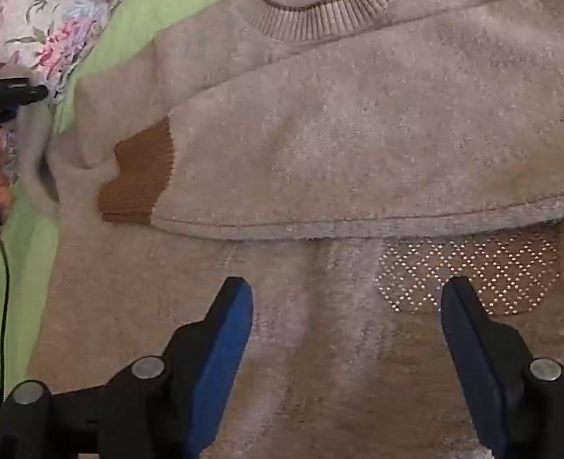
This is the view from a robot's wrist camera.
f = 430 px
The distance between the camera and the point at (288,78) comes out to 255 mm.
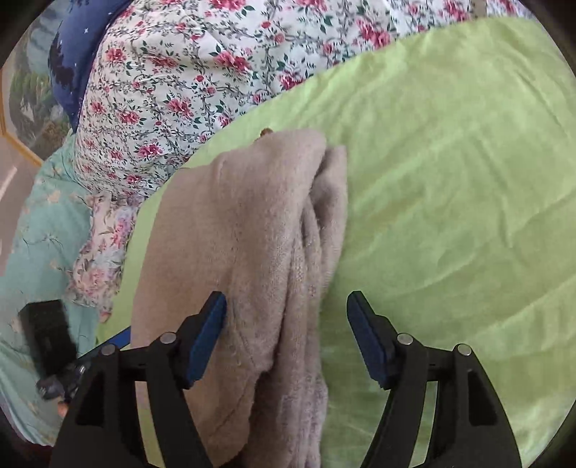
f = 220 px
The distance between the camera and the point at (427,264) comes out to 100 mm.
